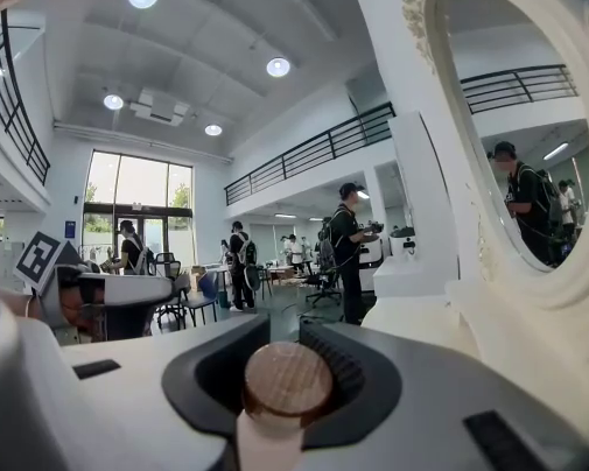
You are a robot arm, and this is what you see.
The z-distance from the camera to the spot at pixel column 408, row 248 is 222.2 cm.
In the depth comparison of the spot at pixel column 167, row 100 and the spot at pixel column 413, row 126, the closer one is the spot at pixel column 413, row 126.
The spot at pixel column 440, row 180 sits 95.8 cm from the camera.
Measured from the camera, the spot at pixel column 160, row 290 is 15.6 cm away.
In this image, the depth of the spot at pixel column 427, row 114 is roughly 82.6 cm.
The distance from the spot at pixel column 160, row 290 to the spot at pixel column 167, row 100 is 583.8 cm.
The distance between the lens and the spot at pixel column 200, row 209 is 573.1 cm.
